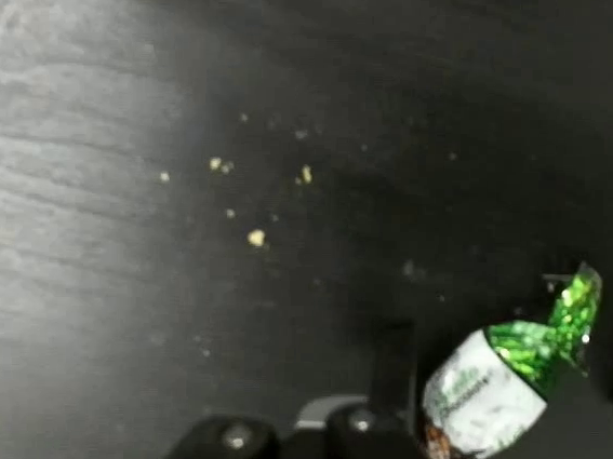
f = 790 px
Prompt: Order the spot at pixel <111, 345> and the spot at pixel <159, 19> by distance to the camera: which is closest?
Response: spot at pixel <159, 19>

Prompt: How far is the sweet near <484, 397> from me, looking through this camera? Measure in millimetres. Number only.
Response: 154

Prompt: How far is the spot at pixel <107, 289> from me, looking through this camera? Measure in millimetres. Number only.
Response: 165

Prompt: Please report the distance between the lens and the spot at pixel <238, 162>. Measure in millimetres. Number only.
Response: 154

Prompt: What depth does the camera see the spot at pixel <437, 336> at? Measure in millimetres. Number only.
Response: 166

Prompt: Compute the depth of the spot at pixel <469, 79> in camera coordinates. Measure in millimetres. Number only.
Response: 147

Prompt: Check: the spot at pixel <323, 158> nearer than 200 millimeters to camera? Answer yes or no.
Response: Yes.

